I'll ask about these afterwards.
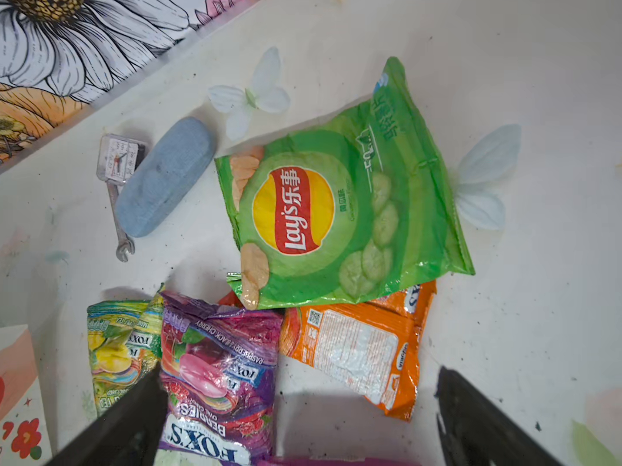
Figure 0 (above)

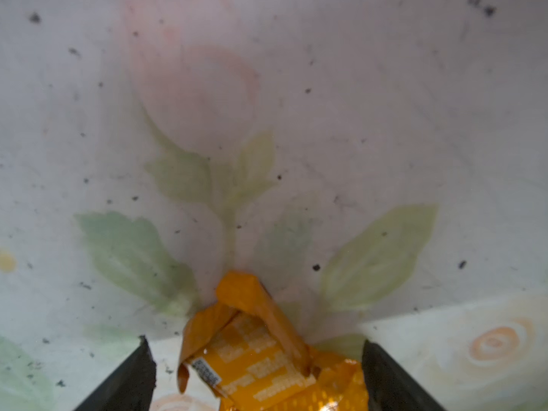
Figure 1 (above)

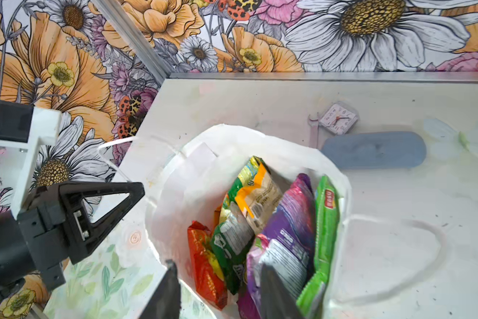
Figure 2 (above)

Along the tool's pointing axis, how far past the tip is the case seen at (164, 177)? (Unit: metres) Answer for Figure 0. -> Roughly 0.265 metres.
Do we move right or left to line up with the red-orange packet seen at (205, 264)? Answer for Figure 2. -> Hmm, left.
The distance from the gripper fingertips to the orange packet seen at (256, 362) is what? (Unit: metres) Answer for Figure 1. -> The gap is 0.001 metres.
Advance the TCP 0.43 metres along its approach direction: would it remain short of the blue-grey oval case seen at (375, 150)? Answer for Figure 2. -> no
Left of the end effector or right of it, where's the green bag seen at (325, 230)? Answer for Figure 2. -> Right!
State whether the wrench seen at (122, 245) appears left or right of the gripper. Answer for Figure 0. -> Confirmed: left.
